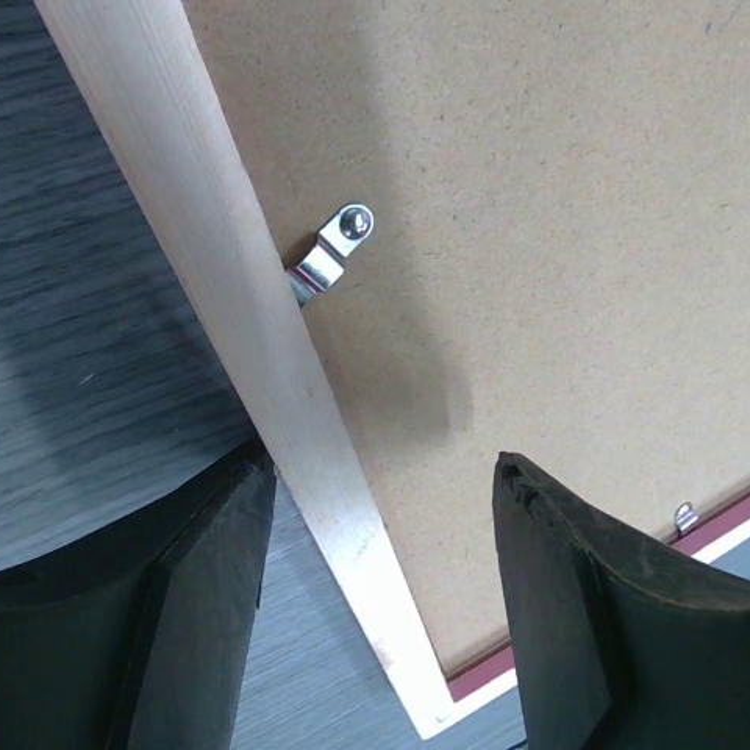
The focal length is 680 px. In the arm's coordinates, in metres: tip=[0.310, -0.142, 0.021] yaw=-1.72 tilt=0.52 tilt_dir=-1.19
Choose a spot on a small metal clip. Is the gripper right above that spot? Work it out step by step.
Small metal clip: at (314, 274)
Going straight down, the gripper lands at: (358, 433)
Offset right in the picture ≈ -0.009 m
Offset up in the picture ≈ 0.044 m
Picture right, in the arm's axes = (cos(yaw), sin(yaw)) = (cos(-1.72), sin(-1.72)) = (-0.149, -0.989)
Picture up, in the arm's axes = (-sin(yaw), cos(yaw)) = (0.989, -0.149)
Move = offset right · picture right + offset up · picture up = -0.009 · (-0.149, -0.989) + 0.044 · (0.989, -0.149) = (0.045, 0.002) m
New position = tip + move = (0.310, -0.142) + (0.045, 0.002) = (0.355, -0.140) m
Length of the move = √(0.045² + 0.002²) = 0.045 m
Lined up (within 0.02 m)? 0.045 ≥ 0.02, so no
